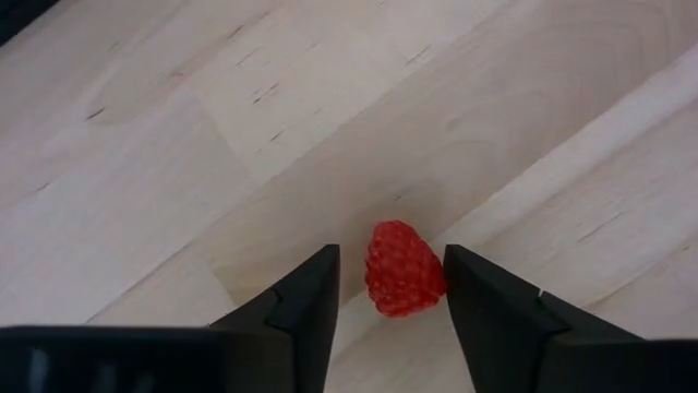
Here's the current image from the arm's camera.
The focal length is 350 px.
**Set the gripper width for the red raspberry: how wide is it?**
2.0 cm

